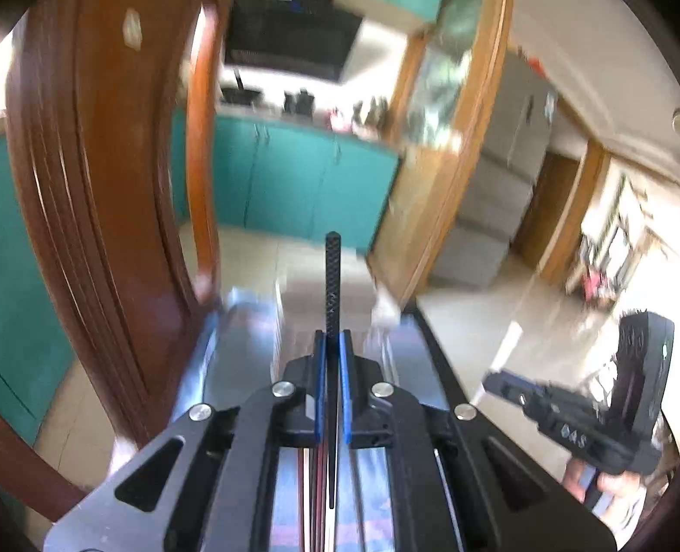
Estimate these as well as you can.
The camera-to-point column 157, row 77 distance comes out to 0.4 ft.
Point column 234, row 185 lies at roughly 4.8 ft from the camera.
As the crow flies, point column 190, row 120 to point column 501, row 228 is 6.7 ft.
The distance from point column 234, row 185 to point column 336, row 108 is 3.1 ft.
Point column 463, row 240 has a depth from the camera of 5.6 ft.
